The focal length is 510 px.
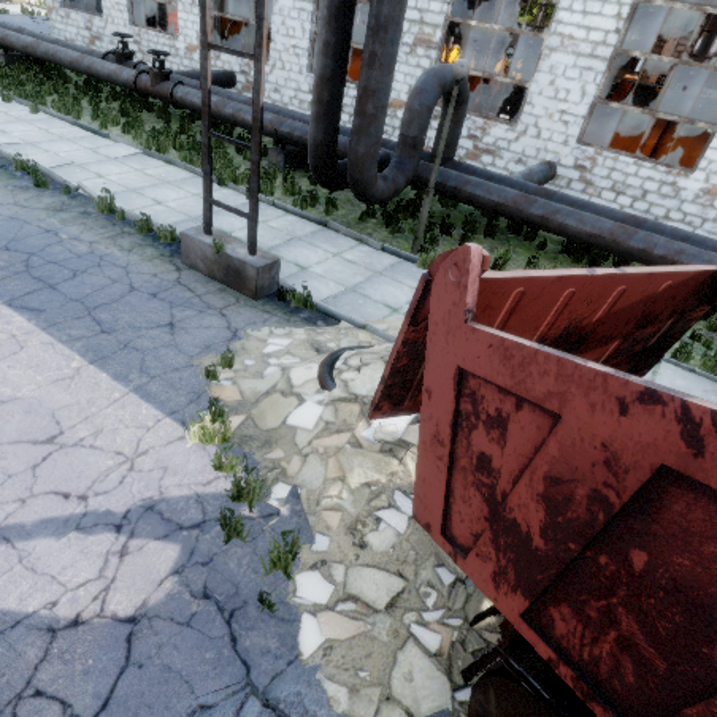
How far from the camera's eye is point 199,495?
4.96m

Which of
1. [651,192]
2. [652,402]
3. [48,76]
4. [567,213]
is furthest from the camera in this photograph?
[48,76]

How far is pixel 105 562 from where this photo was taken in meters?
4.19

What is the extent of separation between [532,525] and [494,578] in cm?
50

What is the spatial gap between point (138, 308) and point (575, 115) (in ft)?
40.3

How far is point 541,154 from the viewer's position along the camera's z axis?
14812 millimetres

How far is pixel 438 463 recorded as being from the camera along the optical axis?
318cm

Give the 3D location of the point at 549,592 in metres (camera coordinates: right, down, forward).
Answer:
(0.91, 1.13, 2.41)

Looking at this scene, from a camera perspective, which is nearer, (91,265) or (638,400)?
(638,400)

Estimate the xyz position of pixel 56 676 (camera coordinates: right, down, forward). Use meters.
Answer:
(-2.21, 2.33, 3.40)

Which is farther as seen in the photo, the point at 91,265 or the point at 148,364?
the point at 91,265

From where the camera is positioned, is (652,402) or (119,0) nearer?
(652,402)

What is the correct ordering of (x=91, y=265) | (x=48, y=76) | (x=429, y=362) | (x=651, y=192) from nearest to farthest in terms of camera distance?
1. (x=429, y=362)
2. (x=91, y=265)
3. (x=651, y=192)
4. (x=48, y=76)

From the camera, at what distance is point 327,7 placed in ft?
29.4

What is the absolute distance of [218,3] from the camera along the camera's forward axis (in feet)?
64.0

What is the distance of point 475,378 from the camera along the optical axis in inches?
112

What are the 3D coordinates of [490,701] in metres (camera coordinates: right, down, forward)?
(0.85, 2.22, 3.15)

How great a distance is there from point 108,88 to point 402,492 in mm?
21146

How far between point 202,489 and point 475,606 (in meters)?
2.83

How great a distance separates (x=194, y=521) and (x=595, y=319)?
3.98 m

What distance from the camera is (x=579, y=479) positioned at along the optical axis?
217 centimetres

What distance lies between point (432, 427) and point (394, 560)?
1795 mm

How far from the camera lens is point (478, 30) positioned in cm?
2010
